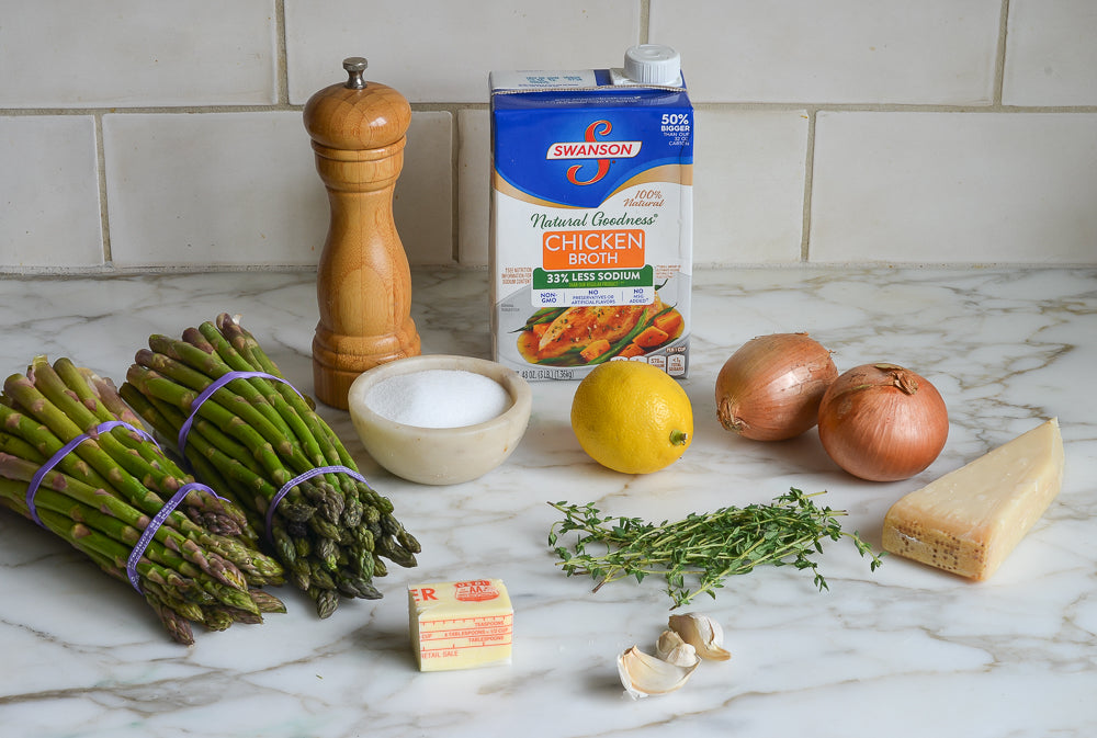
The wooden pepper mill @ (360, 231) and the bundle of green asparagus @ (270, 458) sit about 18.8 cm from each other.
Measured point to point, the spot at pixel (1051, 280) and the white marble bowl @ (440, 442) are 58.3 cm apart.
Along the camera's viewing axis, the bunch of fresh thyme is 96.1 cm out.
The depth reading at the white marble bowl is 100.4 cm.
